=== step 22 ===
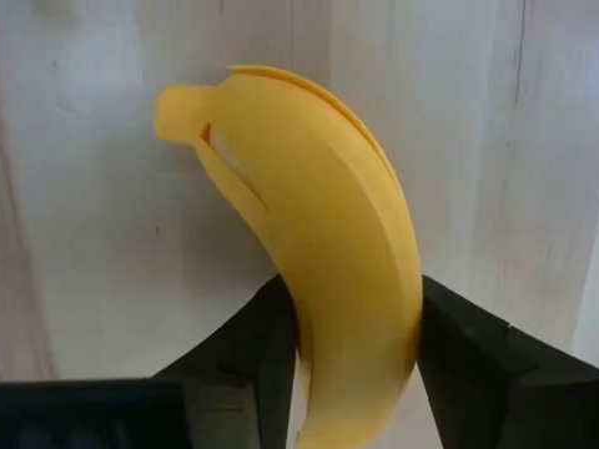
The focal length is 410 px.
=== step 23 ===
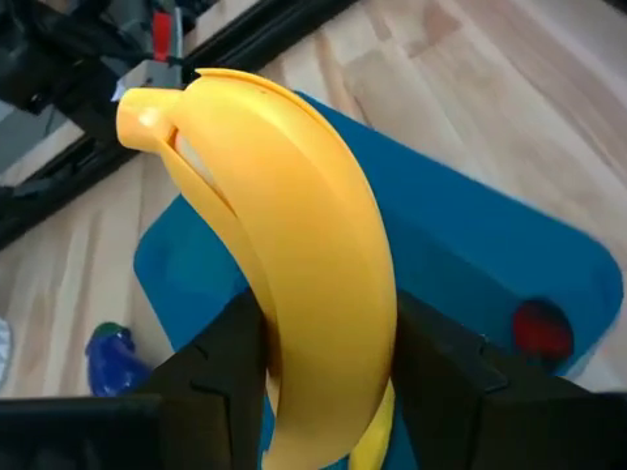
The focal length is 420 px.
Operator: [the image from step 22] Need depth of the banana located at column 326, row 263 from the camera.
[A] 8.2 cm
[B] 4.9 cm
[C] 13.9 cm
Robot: [A]
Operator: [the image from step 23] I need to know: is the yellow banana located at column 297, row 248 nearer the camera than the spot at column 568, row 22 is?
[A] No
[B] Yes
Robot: [B]
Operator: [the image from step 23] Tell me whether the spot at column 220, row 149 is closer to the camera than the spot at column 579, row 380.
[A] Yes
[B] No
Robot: [A]
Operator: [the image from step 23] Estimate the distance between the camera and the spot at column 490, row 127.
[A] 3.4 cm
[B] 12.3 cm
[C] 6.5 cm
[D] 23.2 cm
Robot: [D]
